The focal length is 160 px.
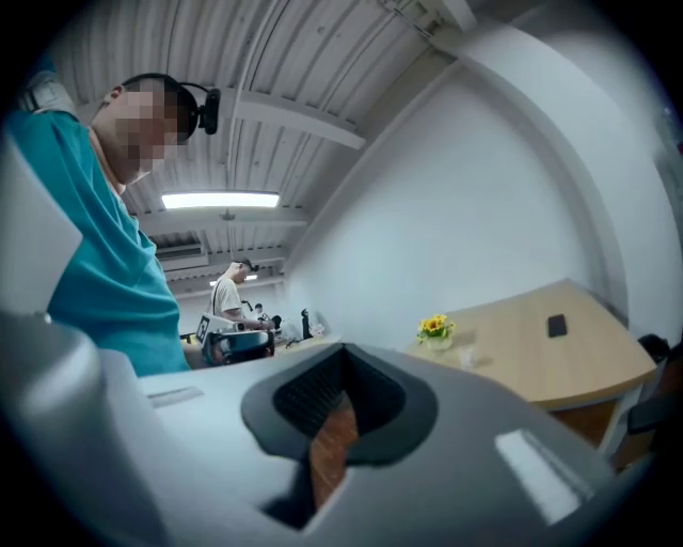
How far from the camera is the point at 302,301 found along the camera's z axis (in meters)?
3.90

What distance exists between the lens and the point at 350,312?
95.34 inches

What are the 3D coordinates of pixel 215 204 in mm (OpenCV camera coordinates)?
(-1257, -623, 1270)

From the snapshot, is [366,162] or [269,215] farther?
[269,215]

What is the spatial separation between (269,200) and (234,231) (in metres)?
2.02

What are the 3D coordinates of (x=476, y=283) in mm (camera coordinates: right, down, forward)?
(1032, 120, 1037)

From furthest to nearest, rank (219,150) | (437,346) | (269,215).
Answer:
(269,215), (219,150), (437,346)

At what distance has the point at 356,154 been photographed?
1687 mm

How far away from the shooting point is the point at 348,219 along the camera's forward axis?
217.4cm

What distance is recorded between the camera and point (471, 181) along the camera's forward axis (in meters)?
0.94

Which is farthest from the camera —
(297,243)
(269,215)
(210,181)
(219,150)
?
(297,243)

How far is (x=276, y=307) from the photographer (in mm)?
4740

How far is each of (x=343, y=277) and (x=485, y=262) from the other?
1829 mm

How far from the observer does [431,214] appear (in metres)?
1.26

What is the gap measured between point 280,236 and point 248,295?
2.13 meters

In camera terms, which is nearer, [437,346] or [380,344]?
[437,346]

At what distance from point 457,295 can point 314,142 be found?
2273 mm

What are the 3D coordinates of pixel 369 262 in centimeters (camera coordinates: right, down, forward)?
(32.6, -7.3, 196.5)

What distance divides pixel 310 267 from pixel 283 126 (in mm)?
2473

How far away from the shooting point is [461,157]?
946mm

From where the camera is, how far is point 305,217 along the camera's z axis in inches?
114.79

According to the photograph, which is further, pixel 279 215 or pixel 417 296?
pixel 279 215

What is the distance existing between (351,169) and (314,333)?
7.026 feet
